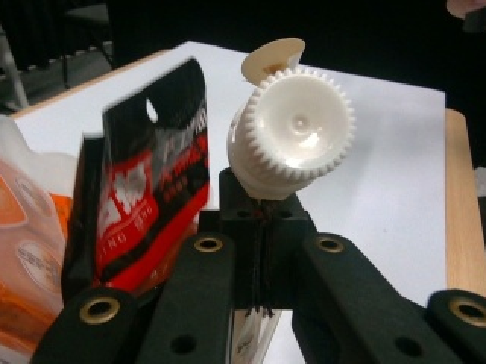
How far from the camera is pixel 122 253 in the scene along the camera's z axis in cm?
11.7

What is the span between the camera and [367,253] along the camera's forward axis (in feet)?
0.92

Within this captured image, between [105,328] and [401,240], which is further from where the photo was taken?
[401,240]

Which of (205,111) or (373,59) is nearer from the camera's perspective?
(205,111)

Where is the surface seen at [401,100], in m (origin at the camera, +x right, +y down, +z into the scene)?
(0.251, -0.129, 0.542)

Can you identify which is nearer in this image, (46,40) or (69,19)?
(69,19)

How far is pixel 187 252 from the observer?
0.233ft

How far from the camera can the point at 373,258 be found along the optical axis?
0.28 m

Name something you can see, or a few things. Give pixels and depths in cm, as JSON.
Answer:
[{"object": "smaller black-and-red packet", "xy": [151, 189], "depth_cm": 12.9}]

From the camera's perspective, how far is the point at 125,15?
1.41 m

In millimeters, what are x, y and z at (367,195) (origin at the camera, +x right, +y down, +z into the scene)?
(125, 13, 345)

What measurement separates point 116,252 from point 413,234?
0.27 metres

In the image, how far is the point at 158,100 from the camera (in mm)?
124

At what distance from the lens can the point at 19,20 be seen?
6.294 ft

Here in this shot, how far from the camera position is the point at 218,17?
1327mm

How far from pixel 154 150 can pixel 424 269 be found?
0.25 meters

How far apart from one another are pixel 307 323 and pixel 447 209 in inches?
14.07

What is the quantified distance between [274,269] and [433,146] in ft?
1.40
